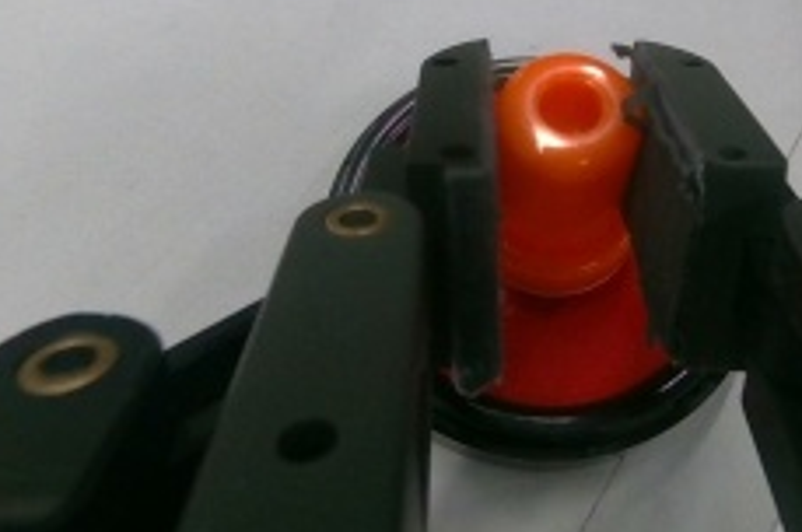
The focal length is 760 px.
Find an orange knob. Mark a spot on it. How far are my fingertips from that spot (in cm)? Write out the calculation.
Where the fingertips would meet: at (541, 149), depth ≈ 10.8 cm
Orange knob: at (565, 138), depth ≈ 10.0 cm
Ahead = object depth − fingertip depth = 10.0 − 10.8 = -0.8 cm
Right of the fingertips ≈ 0.3 cm
Down from the fingertips ≈ -0.1 cm
Total distance = √(ahead² + right² + down²) = √((-0.8)² + 0.3² + (-0.1)²) = 0.9 cm
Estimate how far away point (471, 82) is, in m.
0.091
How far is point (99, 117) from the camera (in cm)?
13.9
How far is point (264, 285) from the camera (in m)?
0.125
